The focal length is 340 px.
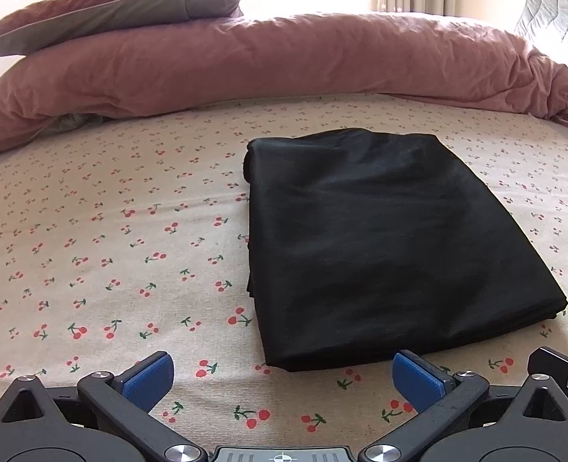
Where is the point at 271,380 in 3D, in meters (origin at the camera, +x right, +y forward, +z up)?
(-0.007, 0.171, -0.080)

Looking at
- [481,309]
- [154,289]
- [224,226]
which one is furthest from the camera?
[224,226]

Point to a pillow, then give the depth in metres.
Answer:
(110,14), 0.539 metres

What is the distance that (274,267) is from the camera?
188mm

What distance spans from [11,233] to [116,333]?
243 millimetres

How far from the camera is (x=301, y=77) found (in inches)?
22.31

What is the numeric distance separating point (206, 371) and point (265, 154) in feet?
0.596

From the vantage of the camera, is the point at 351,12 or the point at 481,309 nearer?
the point at 481,309

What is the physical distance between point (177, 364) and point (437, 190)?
26.6cm

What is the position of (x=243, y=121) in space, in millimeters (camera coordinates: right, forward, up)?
(-62, 511, 171)

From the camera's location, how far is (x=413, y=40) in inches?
22.50

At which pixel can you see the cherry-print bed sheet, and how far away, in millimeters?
(101,247), 273 millimeters

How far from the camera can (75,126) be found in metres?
0.593

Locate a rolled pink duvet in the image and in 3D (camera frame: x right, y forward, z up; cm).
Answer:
(284,64), at (0.0, 54.9, 29.2)

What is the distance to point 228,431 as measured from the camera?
147 millimetres

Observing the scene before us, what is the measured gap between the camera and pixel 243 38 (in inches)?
20.86

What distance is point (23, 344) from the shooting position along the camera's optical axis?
186 millimetres

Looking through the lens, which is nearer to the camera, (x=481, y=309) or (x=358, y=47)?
(x=481, y=309)

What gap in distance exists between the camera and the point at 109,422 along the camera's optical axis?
6.4 cm

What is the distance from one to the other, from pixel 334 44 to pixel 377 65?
91 mm
